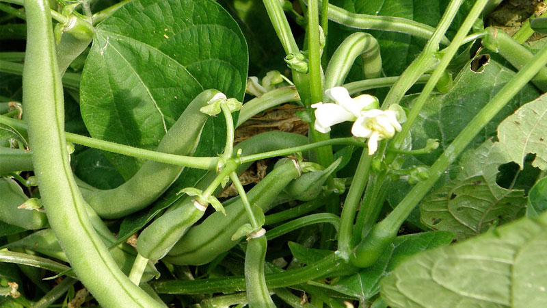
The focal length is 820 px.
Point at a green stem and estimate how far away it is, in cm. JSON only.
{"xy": [271, 278], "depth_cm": 35.4}
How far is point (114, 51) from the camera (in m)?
0.375
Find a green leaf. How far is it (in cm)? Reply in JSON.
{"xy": [457, 117], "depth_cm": 37.3}
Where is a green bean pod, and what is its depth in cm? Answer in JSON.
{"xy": [152, 169], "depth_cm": 34.5}
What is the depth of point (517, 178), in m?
0.365
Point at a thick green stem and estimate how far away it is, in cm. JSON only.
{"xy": [353, 204], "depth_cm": 32.6}
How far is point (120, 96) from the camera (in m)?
0.378
